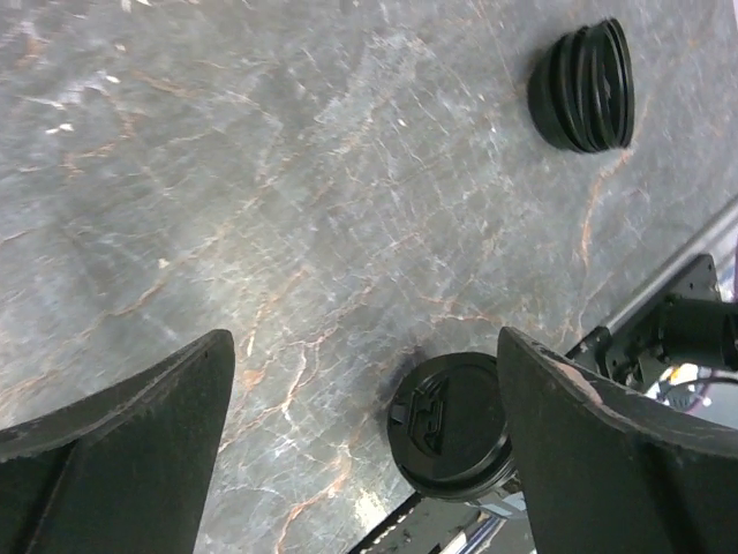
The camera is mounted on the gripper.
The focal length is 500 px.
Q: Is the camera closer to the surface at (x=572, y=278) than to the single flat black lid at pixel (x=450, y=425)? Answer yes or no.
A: no
